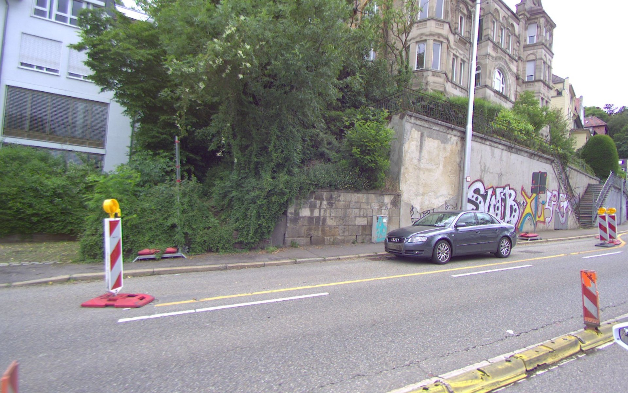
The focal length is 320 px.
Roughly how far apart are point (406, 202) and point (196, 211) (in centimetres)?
773

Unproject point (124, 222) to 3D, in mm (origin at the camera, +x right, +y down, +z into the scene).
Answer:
(-4808, 558, 8055)

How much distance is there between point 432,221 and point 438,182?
354 cm

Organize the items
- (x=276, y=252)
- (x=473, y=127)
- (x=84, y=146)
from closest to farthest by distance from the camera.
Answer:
(x=276, y=252)
(x=473, y=127)
(x=84, y=146)

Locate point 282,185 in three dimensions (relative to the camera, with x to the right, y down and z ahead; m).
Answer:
(-1.05, -0.41, 10.04)

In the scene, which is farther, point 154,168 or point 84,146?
point 84,146

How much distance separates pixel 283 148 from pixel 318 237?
120 inches

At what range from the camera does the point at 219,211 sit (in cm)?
1017

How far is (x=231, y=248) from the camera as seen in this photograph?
9.26 metres

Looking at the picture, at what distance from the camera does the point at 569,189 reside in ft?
83.2

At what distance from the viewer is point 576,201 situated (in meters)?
26.2

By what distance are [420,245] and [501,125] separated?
14304 millimetres

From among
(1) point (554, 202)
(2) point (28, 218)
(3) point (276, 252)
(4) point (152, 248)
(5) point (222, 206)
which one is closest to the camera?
(4) point (152, 248)

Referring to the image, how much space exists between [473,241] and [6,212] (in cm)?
1494

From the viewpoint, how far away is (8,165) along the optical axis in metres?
11.3

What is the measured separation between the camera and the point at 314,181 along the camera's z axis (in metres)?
10.5

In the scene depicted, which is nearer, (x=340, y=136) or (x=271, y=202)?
(x=271, y=202)

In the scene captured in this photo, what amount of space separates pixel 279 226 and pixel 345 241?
2.45 metres

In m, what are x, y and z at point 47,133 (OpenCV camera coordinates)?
(-14.74, -3.43, 17.63)

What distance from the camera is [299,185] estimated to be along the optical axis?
10.3m

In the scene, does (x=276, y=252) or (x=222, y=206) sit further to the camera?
(x=222, y=206)

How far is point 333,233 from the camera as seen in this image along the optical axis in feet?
36.2

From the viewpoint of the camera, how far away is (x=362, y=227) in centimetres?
1164
